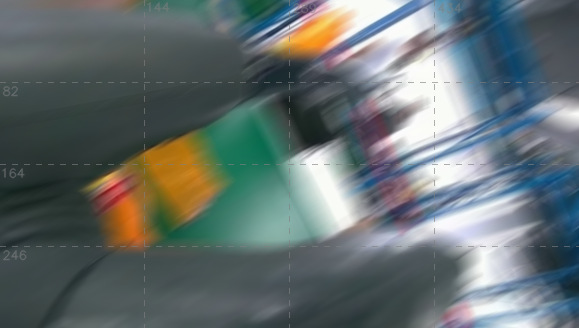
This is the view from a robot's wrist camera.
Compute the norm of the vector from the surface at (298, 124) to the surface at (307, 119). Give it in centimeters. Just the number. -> 3.1
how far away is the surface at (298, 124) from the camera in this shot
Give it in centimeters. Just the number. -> 82.3
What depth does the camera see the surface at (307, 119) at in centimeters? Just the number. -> 82.3
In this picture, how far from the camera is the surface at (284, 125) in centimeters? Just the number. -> 83.3
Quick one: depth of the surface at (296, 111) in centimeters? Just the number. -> 81.5
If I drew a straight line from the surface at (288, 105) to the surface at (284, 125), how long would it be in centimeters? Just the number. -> 5.7
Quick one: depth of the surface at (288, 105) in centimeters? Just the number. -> 81.3
